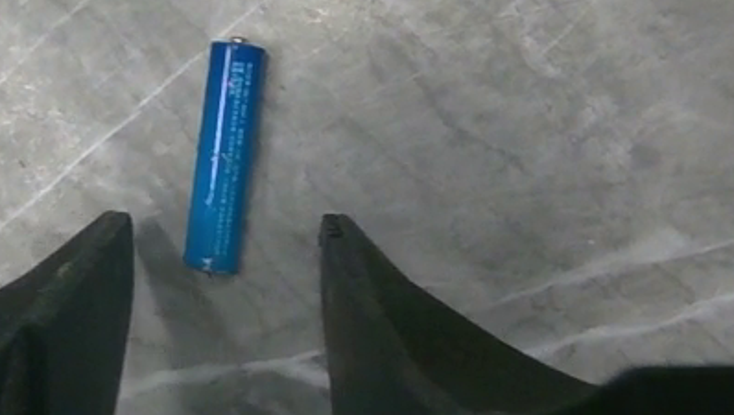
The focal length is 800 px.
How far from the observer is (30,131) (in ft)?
0.498

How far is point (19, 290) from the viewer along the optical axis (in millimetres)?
100

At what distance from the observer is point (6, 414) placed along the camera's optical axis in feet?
0.236

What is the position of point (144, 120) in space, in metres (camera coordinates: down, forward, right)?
(-0.017, 0.152, -0.044)

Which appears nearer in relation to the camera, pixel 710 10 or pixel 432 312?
pixel 432 312

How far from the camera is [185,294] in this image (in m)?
0.157

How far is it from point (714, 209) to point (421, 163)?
5.3cm

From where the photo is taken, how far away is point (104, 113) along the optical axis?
0.151 metres

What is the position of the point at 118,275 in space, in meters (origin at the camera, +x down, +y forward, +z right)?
(0.011, 0.127, -0.040)

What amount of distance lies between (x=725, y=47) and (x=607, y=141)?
26mm

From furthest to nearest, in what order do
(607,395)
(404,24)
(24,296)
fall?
1. (404,24)
2. (24,296)
3. (607,395)

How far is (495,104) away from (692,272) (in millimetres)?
47

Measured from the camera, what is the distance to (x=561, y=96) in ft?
0.501

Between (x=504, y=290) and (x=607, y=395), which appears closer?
(x=607, y=395)

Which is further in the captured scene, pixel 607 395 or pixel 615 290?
pixel 615 290

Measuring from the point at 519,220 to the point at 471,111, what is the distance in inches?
0.87

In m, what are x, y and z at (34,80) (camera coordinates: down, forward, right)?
(-0.025, 0.150, -0.066)

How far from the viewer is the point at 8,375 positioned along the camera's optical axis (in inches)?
2.95

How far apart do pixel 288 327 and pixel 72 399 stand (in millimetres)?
64

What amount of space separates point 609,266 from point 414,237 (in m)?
0.036

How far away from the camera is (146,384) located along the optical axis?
160 mm

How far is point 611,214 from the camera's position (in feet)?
0.512

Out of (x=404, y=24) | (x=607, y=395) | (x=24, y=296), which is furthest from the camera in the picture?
(x=404, y=24)
